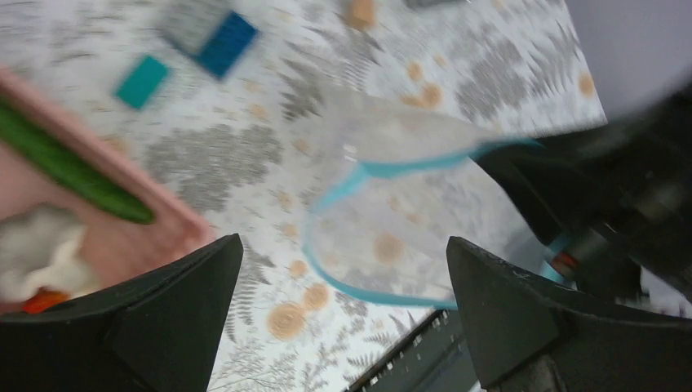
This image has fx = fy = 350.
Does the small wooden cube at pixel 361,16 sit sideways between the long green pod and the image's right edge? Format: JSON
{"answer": "yes"}

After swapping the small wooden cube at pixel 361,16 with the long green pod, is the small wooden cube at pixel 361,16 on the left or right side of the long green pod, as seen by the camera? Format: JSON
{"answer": "left"}

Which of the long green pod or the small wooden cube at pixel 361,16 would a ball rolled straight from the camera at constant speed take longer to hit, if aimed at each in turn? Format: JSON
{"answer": "the small wooden cube"}

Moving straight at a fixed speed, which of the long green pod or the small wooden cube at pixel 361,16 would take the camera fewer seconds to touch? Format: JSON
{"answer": "the long green pod"}

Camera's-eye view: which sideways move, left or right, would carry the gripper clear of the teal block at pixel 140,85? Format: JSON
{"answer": "right"}

